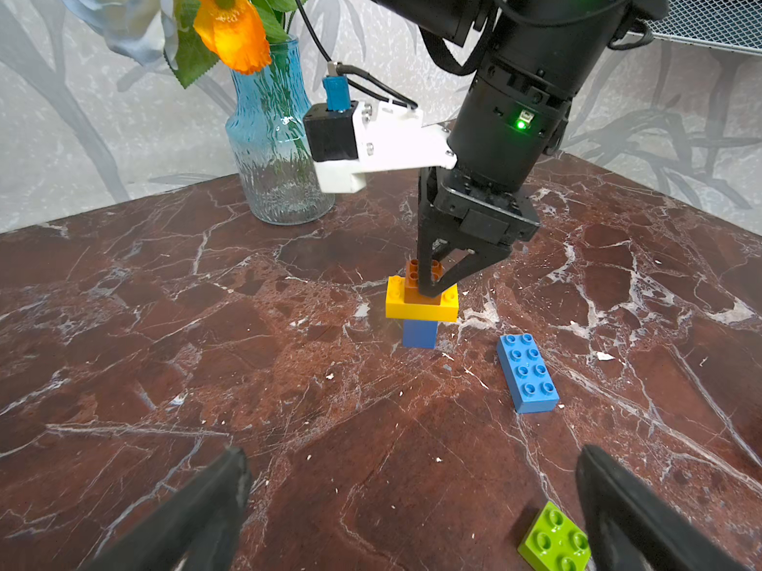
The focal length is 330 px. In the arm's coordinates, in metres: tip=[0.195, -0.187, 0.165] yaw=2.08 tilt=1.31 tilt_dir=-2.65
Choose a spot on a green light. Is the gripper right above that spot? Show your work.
Green light: pixel (521, 123)
Spot straight below the gripper: below the image
Gap right in the image ≈ 0.059 m
Gap up in the image ≈ 0.151 m
Image right, in the arm's axes = (cos(yaw), sin(yaw)) = (cos(2.08), sin(2.08)) = (-0.487, 0.873)
Image up, in the arm's axes = (-sin(yaw), cos(yaw)) = (-0.873, -0.487)
Move = gap right × image right + gap up × image up = 0.059 × (-0.487, 0.873) + 0.151 × (-0.873, -0.487) = (-0.161, -0.022) m
Goal = tip + move = (0.195, -0.187) + (-0.161, -0.022) = (0.034, -0.209) m
Length of the move = √((-0.161)² + (-0.022)²) = 0.162 m
Lined up (within 0.02 m)? 0.162 ≥ 0.02, so no
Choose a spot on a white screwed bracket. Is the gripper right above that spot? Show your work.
White screwed bracket: pixel (391, 144)
Spot straight below the gripper: below the image
Gap right in the image ≈ -0.014 m
Gap up in the image ≈ 0.164 m
Image right, in the arm's axes = (cos(yaw), sin(yaw)) = (cos(2.08), sin(2.08)) = (-0.487, 0.873)
Image up, in the arm's axes = (-sin(yaw), cos(yaw)) = (-0.873, -0.487)
Move = gap right × image right + gap up × image up = -0.014 × (-0.487, 0.873) + 0.164 × (-0.873, -0.487) = (-0.136, -0.092) m
Goal = tip + move = (0.195, -0.187) + (-0.136, -0.092) = (0.059, -0.279) m
Length of the move = √((-0.136)² + (-0.092)²) = 0.164 m
Lined up (within 0.02 m)? 0.164 ≥ 0.02, so no
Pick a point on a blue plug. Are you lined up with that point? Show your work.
Blue plug: pixel (334, 92)
Spot straight below the gripper: below the image
Gap right in the image ≈ -0.049 m
Gap up in the image ≈ 0.179 m
Image right, in the arm's axes = (cos(yaw), sin(yaw)) = (cos(2.08), sin(2.08)) = (-0.487, 0.873)
Image up, in the arm's axes = (-sin(yaw), cos(yaw)) = (-0.873, -0.487)
Move = gap right × image right + gap up × image up = -0.049 × (-0.487, 0.873) + 0.179 × (-0.873, -0.487) = (-0.132, -0.130) m
Goal = tip + move = (0.195, -0.187) + (-0.132, -0.130) = (0.063, -0.317) m
Length of the move = √((-0.132)² + (-0.130)²) = 0.185 m
Lined up (within 0.02 m)? 0.185 ≥ 0.02, so no
